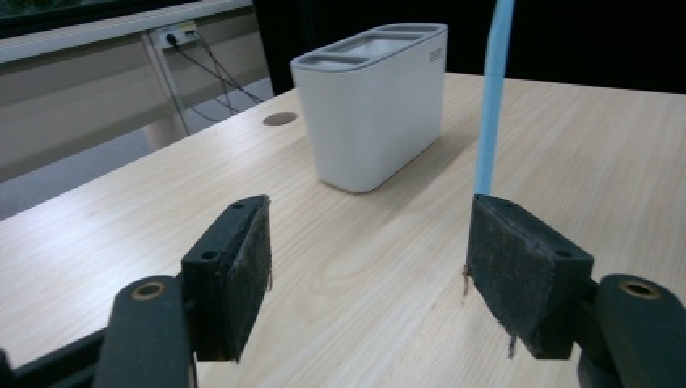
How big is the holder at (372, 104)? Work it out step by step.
Real size ≈ 13.7 cm
Opposite edges: (364, 32), (400, 168)
Size in pixels = sqrt((400 - 364)^2 + (168 - 32)^2) = 141 px
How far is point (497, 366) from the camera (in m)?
0.177
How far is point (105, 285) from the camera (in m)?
0.259
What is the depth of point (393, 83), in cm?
27.9
